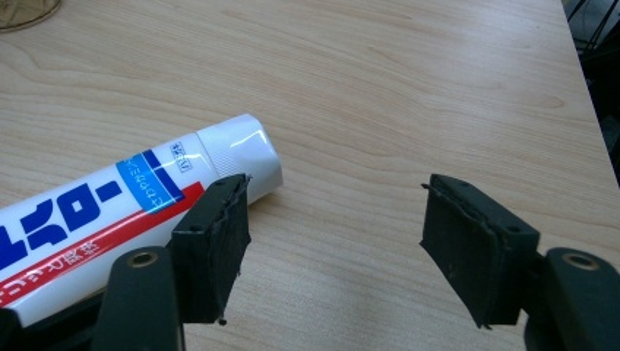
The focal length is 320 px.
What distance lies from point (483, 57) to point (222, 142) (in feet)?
0.71

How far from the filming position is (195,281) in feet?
0.22

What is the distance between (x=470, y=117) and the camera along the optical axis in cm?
20.2

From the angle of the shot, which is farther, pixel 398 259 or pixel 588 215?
pixel 588 215

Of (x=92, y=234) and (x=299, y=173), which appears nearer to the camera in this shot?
(x=92, y=234)

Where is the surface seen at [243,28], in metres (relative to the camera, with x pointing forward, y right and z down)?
(0.236, -0.049, -0.109)

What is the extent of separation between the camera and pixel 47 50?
0.668 feet

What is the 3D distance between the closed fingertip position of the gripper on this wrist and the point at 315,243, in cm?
4.2

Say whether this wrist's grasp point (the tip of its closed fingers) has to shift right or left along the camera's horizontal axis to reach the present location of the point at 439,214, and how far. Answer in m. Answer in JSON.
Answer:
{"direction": "right", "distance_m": 0.028}

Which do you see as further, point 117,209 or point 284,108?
point 284,108

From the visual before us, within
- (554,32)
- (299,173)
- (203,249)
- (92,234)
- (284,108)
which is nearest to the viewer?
(203,249)

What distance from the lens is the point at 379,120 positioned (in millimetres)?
193

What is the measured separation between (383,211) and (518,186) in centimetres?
8.1

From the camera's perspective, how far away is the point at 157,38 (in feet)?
0.72

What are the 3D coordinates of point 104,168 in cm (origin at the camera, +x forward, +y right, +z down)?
(12.3, -8.0, -0.2)

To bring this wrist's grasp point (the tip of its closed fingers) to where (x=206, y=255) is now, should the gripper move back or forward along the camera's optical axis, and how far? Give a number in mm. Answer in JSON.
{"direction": "back", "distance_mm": 46}

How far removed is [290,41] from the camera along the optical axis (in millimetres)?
231

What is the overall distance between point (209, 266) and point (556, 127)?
23.1 cm

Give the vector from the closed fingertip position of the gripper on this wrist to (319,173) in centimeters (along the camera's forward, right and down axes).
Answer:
(5.6, -0.3, -0.8)

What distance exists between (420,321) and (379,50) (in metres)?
0.18

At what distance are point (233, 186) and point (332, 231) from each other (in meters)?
0.07

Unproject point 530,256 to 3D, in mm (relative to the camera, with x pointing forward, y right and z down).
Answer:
(67, 47, 17)

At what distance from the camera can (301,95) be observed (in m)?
0.20

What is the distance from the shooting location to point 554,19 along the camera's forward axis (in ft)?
0.93

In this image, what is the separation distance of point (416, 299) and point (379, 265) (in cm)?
2.0

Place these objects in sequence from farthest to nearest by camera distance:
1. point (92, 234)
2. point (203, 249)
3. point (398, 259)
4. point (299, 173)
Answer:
point (299, 173), point (398, 259), point (92, 234), point (203, 249)

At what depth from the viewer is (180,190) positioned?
117 mm
